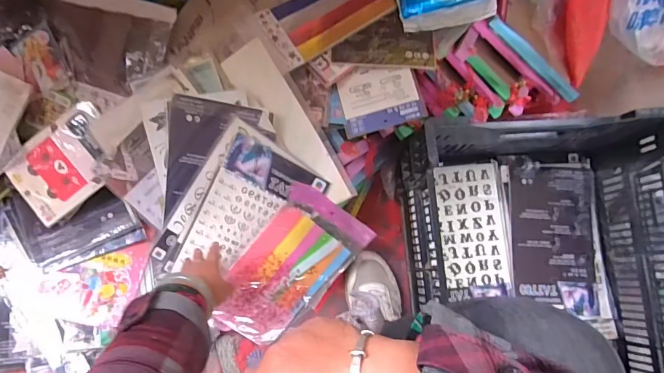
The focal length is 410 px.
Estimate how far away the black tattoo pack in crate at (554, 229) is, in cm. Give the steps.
Edge pixels: (571, 163), (581, 318)
Real span ≈ 28.8 cm
Span in the image = √((581 - 571)² + (318 - 163)²) = 155 px
Depth = focal length · real span / span in the image = 410 · 28.8 / 155 = 76.2 cm
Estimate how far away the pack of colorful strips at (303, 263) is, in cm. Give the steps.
Edge pixels: (323, 194), (222, 329)
Real span ≈ 28.4 cm
Span in the image = √((323 - 222)² + (329 - 194)²) = 169 px
Depth = focal length · real span / span in the image = 410 · 28.4 / 169 = 68.9 cm
